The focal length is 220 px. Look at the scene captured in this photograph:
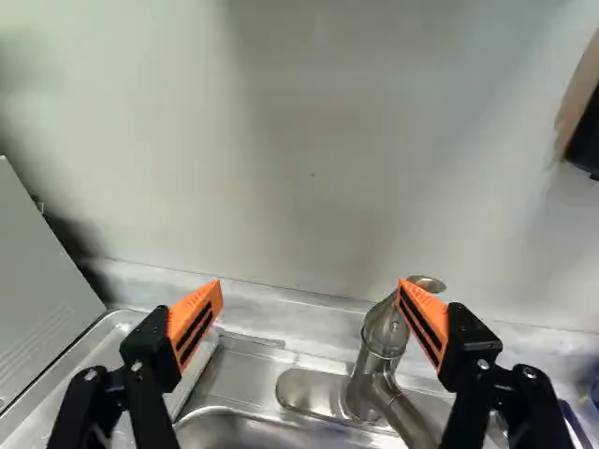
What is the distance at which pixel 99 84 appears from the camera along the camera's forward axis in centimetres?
25.3

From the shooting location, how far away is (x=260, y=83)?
22.5 centimetres

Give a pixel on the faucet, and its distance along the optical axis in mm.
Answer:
(381, 342), 226 mm

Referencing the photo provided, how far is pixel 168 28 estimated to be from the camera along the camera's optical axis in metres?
0.212

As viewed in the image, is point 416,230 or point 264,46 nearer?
point 264,46

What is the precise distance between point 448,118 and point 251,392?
1.431ft

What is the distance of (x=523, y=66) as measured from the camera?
0.589ft

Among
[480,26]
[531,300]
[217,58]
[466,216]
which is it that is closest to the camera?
[480,26]

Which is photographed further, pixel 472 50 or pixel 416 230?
pixel 416 230

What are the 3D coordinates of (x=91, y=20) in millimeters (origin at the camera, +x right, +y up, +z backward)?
(-228, 224, -218)

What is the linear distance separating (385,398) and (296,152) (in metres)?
0.272

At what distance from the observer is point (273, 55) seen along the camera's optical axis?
0.210 m

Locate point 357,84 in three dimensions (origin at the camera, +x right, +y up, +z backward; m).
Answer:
(0.046, 0.142, -0.211)

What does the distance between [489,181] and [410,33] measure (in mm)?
162

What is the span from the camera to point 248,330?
1.365 ft

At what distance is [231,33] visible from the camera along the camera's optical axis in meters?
0.206

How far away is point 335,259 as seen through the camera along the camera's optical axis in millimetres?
332

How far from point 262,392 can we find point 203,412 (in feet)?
0.282
